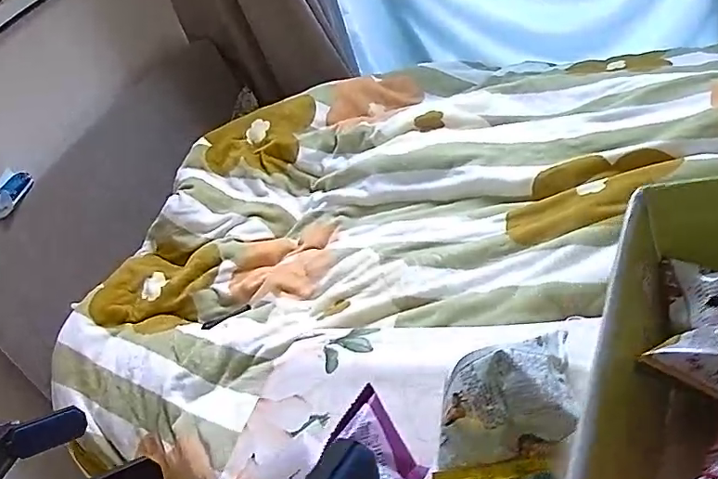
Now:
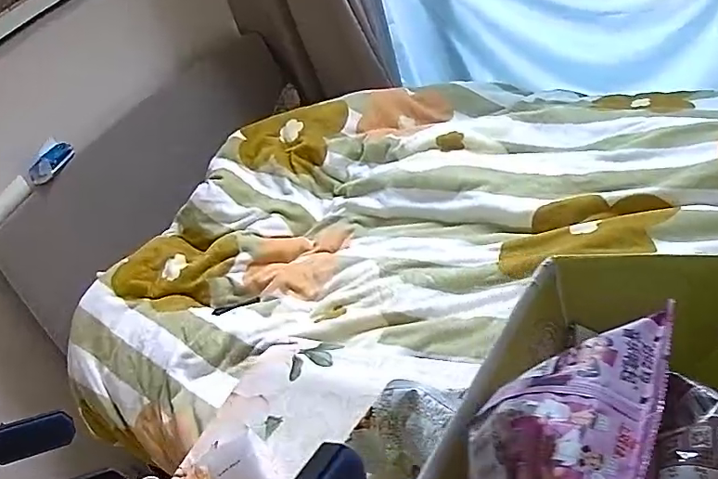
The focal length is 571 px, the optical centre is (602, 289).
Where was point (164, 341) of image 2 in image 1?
[155, 364]
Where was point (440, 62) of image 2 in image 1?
[397, 48]
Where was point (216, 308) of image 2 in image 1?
[205, 323]
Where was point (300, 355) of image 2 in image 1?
[331, 345]
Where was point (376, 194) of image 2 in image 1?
[359, 183]
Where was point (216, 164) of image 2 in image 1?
[184, 174]
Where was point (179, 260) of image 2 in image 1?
[158, 278]
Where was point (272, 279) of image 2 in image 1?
[261, 284]
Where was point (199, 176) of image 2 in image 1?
[167, 189]
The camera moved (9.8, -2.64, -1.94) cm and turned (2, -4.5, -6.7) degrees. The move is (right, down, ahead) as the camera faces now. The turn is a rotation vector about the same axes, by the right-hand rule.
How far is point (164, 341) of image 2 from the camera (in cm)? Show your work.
Match in image 1: (155, 364)
Lens distortion: too large to triangulate
Depth by eye ≈ 87.0 cm
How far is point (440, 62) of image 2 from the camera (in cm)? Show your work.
Match in image 1: (397, 48)
Lens distortion: too large to triangulate
Depth by eye ≈ 164.4 cm
